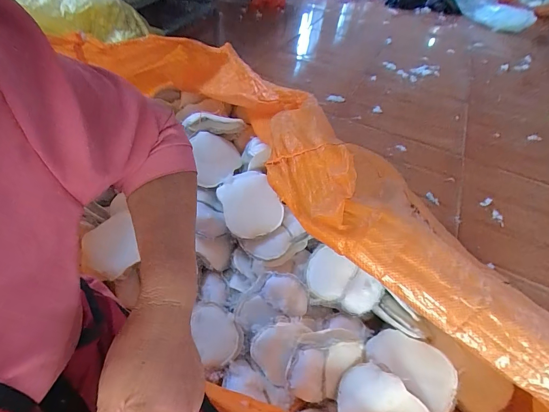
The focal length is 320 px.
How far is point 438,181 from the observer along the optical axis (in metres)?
1.359

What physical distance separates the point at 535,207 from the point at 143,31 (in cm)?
182.1

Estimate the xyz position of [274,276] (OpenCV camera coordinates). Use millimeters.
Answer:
(-1, 162, 738)

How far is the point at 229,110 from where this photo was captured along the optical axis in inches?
36.05

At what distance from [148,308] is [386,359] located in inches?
24.22

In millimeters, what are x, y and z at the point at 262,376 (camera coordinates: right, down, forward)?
(-28, 366, 693)

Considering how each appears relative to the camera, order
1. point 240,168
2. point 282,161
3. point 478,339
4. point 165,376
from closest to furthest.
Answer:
point 165,376 → point 478,339 → point 282,161 → point 240,168

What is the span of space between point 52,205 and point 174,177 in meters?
0.122

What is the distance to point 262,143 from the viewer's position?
810 millimetres

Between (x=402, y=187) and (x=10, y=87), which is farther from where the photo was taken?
(x=402, y=187)

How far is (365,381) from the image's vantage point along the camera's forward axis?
646 millimetres

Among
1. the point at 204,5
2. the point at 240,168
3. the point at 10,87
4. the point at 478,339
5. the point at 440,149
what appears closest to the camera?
the point at 10,87

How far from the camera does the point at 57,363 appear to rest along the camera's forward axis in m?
0.229

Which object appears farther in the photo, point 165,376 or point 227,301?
point 227,301

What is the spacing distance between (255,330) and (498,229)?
0.978 metres

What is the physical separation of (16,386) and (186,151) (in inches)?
9.76

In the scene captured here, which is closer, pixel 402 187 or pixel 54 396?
pixel 54 396

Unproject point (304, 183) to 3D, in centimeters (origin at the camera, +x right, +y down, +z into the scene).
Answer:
(3.8, -3.0, 43.2)

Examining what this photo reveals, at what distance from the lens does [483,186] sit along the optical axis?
1.350 m

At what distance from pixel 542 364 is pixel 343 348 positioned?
14.59 inches

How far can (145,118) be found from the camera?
316 mm

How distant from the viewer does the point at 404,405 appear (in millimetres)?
612

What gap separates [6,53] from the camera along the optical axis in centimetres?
18.0
